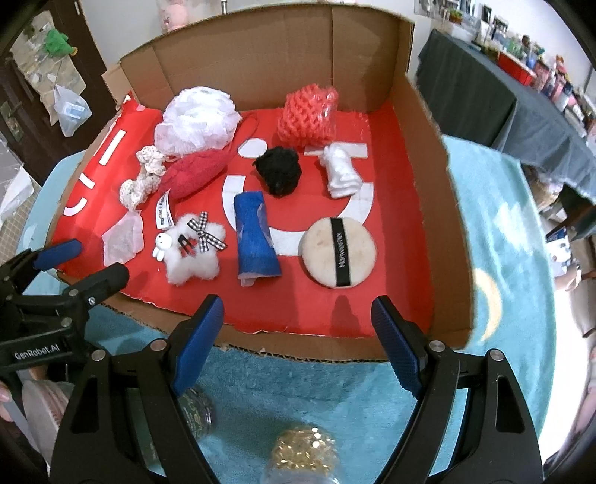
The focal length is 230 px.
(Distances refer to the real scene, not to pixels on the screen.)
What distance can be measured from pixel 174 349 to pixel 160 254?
0.120 meters

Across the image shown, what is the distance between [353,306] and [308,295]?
32 millimetres

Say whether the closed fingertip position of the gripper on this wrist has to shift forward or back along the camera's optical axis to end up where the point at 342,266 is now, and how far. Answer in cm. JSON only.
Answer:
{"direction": "forward", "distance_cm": 2.5}

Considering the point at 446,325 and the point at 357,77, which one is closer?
the point at 446,325

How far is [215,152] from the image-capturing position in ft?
0.634

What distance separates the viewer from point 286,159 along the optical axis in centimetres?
18.1

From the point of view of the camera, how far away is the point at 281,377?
0.452 ft

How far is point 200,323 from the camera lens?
0.085 m

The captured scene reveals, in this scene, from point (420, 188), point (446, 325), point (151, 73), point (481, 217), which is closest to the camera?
point (446, 325)

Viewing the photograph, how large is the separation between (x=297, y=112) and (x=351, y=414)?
9.80 inches

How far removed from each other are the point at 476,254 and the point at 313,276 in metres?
0.154

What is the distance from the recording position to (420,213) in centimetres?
15.1

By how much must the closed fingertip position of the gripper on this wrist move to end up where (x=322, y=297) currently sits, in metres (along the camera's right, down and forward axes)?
(0.018, 0.005, 0.028)

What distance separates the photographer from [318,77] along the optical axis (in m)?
0.214

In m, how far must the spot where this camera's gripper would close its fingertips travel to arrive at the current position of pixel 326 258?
0.041

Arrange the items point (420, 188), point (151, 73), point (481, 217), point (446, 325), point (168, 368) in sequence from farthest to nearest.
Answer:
1. point (151, 73)
2. point (481, 217)
3. point (420, 188)
4. point (446, 325)
5. point (168, 368)

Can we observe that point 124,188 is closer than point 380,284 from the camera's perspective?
No

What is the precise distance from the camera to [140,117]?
24.2 centimetres

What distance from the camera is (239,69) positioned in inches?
8.21

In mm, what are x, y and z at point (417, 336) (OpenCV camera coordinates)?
(46, 38, 74)

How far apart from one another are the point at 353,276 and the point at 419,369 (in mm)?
92

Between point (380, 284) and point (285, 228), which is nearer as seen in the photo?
point (380, 284)

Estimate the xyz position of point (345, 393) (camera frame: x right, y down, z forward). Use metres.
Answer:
(0.034, 0.107, 0.129)

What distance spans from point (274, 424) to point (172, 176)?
214 millimetres

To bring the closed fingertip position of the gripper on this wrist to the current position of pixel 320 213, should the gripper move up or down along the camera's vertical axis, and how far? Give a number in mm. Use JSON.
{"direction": "up", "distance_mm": 56}

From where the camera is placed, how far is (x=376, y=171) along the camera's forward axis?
0.204m

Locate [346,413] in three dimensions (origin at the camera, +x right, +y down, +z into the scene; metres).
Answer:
(0.035, 0.121, 0.121)
